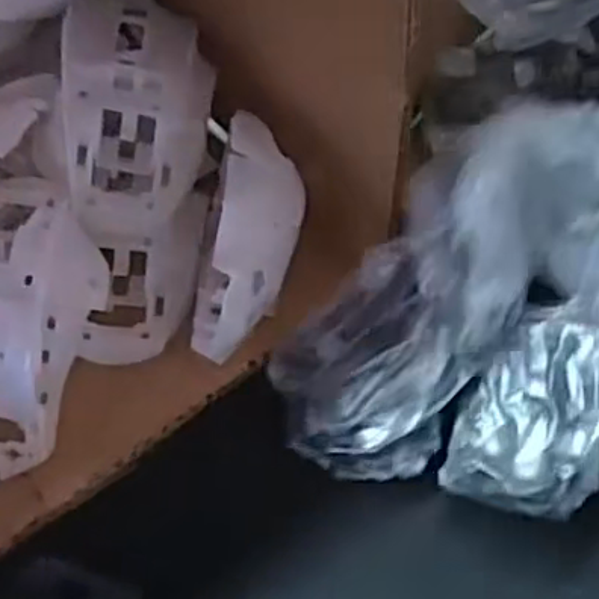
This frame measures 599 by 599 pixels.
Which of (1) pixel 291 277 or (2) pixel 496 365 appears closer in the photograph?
(2) pixel 496 365

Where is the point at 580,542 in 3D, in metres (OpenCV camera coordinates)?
(0.104, 0.090, 0.330)

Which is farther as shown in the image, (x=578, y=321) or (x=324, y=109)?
(x=324, y=109)

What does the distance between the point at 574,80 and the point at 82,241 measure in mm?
234

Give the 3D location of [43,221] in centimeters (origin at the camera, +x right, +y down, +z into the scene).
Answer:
(-9.6, -2.9, 34.4)

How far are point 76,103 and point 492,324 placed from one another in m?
0.181

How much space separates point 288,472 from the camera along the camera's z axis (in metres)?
0.350

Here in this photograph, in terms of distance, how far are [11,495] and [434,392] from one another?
0.164 m

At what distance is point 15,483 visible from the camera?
0.341m

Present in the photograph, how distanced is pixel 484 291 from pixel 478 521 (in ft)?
0.297

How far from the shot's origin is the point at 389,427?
31.3cm

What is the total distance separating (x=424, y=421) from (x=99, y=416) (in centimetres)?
13.0

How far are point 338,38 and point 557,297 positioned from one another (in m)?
0.136

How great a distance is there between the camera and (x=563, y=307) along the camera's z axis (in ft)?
1.078

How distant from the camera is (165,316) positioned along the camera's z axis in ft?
1.227

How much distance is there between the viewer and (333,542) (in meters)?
0.336

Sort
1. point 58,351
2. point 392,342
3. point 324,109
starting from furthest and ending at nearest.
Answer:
point 324,109 → point 58,351 → point 392,342

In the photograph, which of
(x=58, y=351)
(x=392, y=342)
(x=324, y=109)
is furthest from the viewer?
(x=324, y=109)

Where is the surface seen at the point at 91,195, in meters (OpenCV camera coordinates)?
(-0.081, -0.040, 0.361)

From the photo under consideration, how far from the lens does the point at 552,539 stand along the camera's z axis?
13.01 inches

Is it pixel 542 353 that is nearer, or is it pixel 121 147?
pixel 542 353

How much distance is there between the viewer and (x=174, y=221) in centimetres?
37.4

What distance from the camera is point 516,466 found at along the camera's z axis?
0.315m
